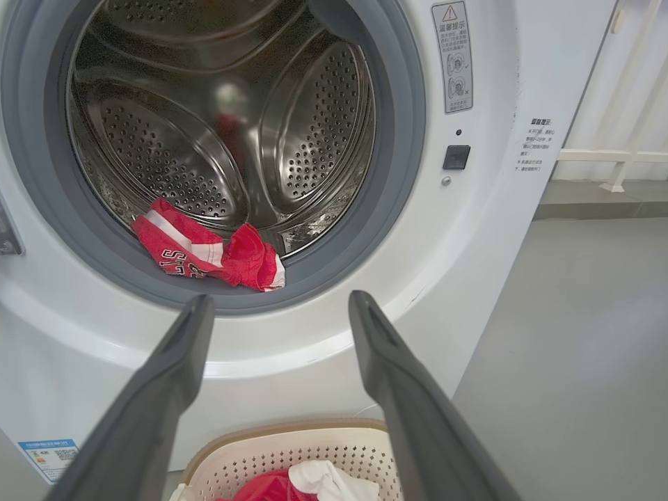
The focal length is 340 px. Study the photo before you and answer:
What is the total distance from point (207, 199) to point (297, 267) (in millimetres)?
360

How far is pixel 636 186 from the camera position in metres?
1.67

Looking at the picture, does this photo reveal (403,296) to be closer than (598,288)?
Yes

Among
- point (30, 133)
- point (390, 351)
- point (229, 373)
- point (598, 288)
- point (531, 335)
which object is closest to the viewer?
point (390, 351)

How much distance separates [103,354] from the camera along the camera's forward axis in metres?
0.32

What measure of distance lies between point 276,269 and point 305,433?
225 mm

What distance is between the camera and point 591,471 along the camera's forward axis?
0.56 meters

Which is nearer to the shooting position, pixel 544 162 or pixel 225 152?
pixel 544 162

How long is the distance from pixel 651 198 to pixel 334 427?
5.946 ft

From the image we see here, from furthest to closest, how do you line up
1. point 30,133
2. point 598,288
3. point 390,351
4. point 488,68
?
point 598,288
point 488,68
point 30,133
point 390,351

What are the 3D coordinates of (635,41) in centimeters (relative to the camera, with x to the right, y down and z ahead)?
(110.5, -76.9, 133.2)

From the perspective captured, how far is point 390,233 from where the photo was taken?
0.36 metres

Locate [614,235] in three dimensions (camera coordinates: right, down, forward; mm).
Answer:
(1075, -56, 1397)

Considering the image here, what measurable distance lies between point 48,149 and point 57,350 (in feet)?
0.66

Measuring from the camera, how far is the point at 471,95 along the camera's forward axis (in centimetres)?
30.8

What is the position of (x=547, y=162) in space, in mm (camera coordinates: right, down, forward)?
(199, -82, 341)

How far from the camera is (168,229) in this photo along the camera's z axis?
0.35 metres

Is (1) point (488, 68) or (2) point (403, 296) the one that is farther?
(2) point (403, 296)

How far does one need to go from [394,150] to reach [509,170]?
4.32 inches

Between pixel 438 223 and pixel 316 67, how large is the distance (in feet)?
1.22

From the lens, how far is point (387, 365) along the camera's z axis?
0.08 m

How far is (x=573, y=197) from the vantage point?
1520 mm

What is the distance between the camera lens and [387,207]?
34.1 centimetres
